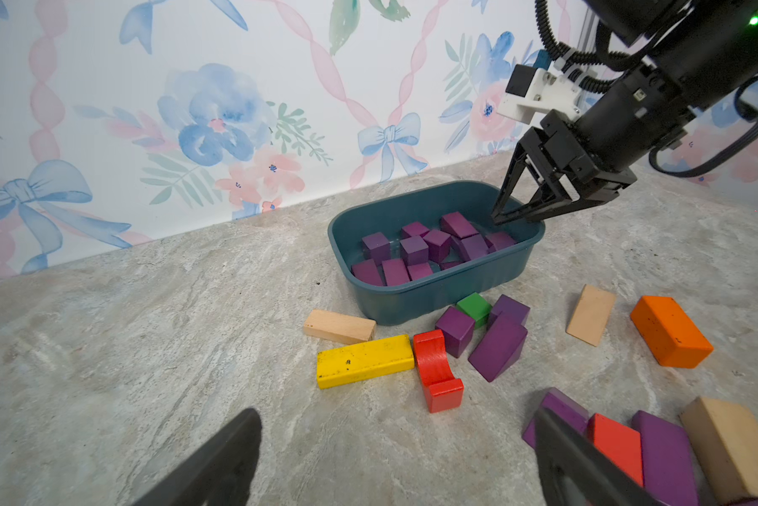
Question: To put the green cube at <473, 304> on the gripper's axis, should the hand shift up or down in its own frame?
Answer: Down

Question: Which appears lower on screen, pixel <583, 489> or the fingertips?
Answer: Pixel <583, 489>

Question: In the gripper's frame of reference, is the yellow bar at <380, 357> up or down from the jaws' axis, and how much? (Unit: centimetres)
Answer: Down 11.0 centimetres

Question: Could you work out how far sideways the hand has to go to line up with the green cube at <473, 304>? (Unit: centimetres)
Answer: Right 8.1 centimetres

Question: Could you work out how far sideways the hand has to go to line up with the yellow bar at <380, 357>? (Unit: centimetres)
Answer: Left 1.7 centimetres

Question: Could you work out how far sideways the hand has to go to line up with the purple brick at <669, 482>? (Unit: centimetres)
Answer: Right 17.9 centimetres

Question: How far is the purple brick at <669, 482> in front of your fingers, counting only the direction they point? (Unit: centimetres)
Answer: 4.1 centimetres

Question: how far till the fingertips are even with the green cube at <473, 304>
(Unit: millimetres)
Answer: 190 millimetres

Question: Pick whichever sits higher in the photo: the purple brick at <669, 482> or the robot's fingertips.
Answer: The robot's fingertips

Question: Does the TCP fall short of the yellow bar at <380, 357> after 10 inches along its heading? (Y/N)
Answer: N

